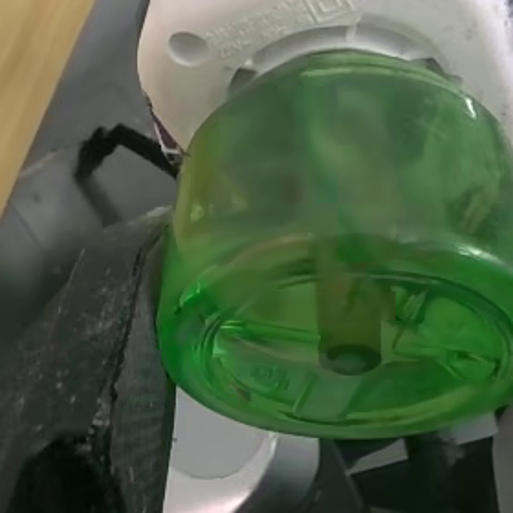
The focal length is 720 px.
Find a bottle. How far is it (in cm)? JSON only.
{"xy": [352, 255], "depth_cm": 6.7}
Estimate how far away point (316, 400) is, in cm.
8.5
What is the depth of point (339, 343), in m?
0.08
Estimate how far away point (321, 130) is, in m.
0.08
